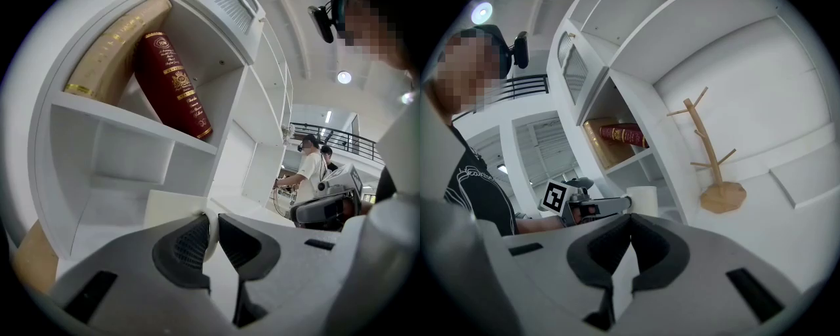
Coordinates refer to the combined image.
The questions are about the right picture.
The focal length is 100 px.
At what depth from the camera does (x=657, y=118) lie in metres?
0.268

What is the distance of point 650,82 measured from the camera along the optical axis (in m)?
0.338

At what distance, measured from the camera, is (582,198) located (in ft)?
0.709

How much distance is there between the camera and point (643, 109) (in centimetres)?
23.8

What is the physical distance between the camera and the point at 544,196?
0.575ft

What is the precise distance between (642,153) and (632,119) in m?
0.324

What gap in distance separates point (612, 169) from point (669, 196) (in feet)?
0.984

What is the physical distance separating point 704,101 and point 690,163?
0.231 meters

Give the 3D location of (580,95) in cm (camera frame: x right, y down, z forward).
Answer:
(-18.8, -26.7, 30.6)

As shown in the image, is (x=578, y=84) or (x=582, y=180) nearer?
(x=578, y=84)

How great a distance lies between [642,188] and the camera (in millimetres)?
235

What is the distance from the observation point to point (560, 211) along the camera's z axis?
0.166 metres

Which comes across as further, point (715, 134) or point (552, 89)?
point (552, 89)

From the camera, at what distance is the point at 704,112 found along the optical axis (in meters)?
0.287

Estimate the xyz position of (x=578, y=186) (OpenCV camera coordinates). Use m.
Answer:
(-0.381, 0.144, 0.704)

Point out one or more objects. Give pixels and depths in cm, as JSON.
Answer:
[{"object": "wooden mug stand", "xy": [713, 161], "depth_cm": 25.2}]

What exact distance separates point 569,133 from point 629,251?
1510 millimetres

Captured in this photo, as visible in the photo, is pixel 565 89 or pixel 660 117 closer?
pixel 660 117
